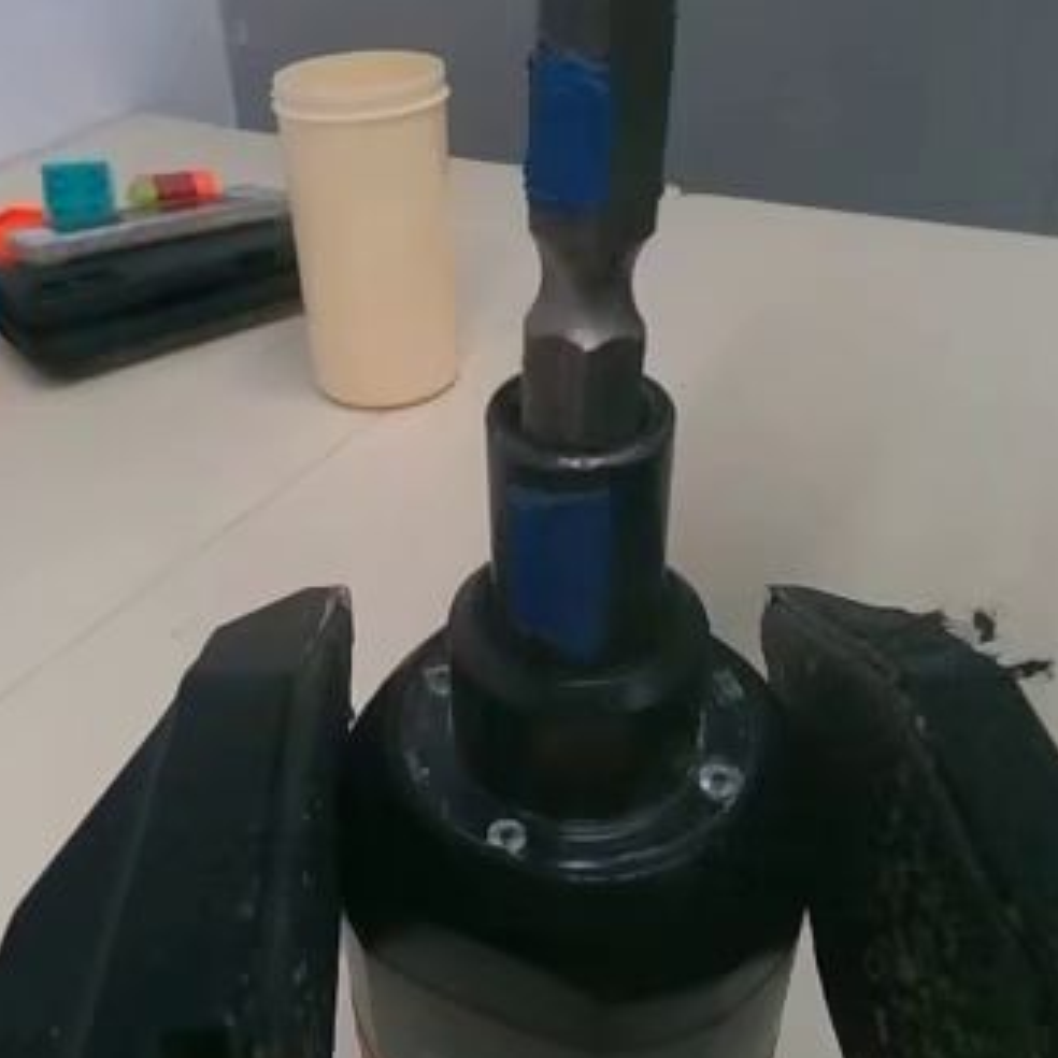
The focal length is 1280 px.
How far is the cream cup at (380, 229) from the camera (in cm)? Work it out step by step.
Real size: about 5.5 cm
Endpoints: (295, 234), (453, 225)
Size in the image = sqrt((453 - 295)^2 + (234 - 225)^2) = 158 px
Distance = focal length * real size / size in the image = 1280 * 5.5 / 158 = 44.6 cm
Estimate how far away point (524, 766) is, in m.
0.08
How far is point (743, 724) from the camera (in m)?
0.08
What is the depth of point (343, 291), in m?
0.45
